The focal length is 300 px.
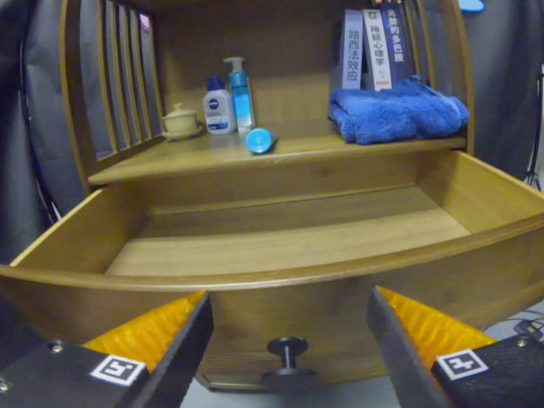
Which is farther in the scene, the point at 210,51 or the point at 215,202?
the point at 210,51

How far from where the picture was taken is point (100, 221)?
14.40 inches

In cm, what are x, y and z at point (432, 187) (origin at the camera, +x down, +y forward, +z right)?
(-2.7, 42.1, 25.4)

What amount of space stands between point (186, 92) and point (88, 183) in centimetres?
39.5

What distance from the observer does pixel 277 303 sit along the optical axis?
14.7cm

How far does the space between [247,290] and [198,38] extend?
2.254ft

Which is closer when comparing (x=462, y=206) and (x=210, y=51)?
(x=462, y=206)

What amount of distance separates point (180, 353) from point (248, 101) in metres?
0.60

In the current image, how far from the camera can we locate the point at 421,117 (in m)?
0.31

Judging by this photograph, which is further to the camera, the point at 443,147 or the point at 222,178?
the point at 222,178

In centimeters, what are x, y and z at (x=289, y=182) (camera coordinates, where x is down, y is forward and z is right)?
(-4.0, 48.3, 2.9)

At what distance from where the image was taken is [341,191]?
490 millimetres

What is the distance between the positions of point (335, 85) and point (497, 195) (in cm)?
41.3

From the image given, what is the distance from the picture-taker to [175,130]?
0.59 m

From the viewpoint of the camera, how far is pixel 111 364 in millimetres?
70

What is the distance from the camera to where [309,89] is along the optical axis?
0.64m

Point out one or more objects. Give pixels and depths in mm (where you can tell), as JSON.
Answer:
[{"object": "cabinet", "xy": [267, 54], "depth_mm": 603}, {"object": "folded blue towel", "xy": [398, 111], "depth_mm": 320}, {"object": "knob", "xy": [287, 363]}, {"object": "little lidded cup", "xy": [180, 120], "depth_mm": 584}, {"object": "drawer", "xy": [285, 244], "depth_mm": 380}]

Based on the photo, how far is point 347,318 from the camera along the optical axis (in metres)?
0.15
